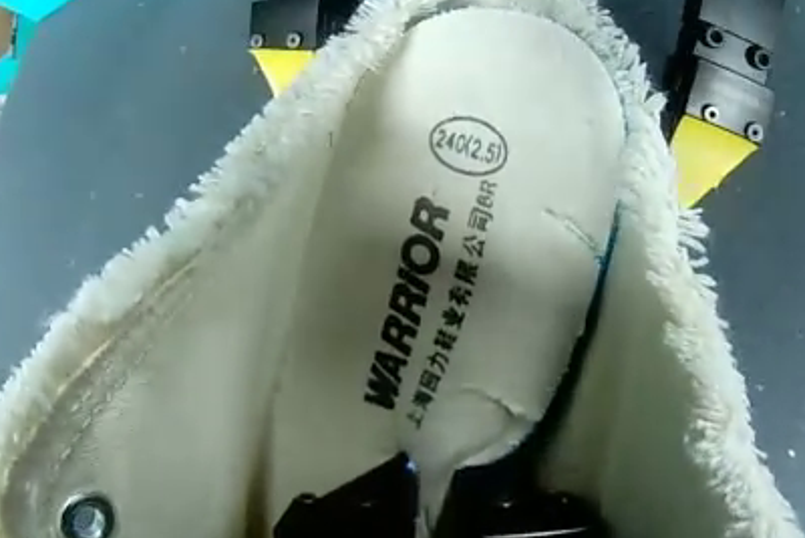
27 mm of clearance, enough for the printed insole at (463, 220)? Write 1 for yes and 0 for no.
0
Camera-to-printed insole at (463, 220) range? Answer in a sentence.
The camera's distance to the printed insole at (463, 220) comes out to 83 mm.
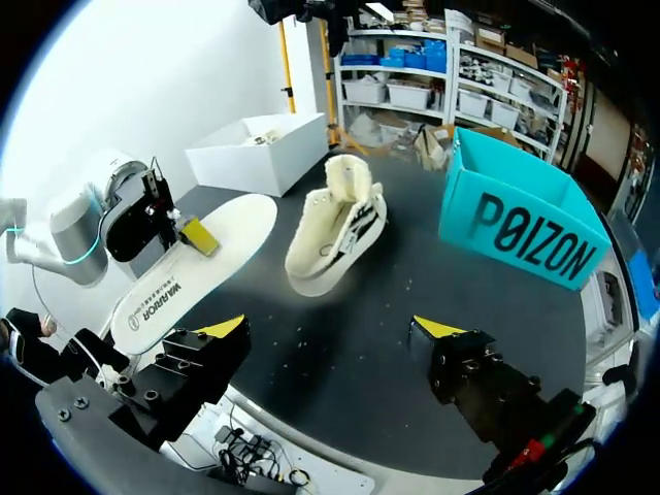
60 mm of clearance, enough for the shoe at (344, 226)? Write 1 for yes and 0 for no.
0
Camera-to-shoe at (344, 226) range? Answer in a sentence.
The camera's distance to the shoe at (344, 226) comes out to 304 mm.
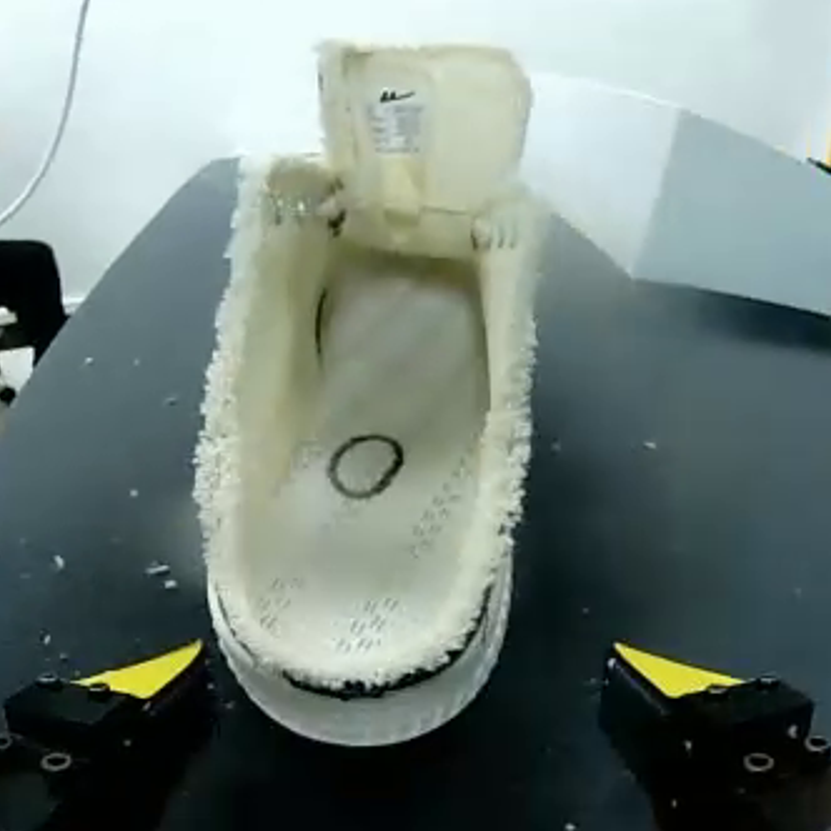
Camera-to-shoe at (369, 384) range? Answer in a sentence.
The camera's distance to the shoe at (369, 384) comes out to 207 mm.
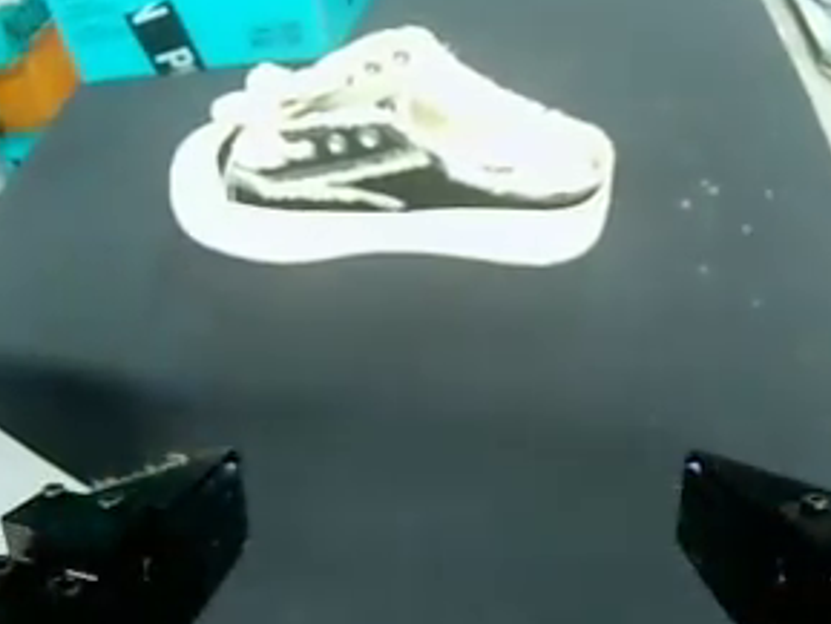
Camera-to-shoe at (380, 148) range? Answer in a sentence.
The camera's distance to the shoe at (380, 148) comes out to 278 mm.
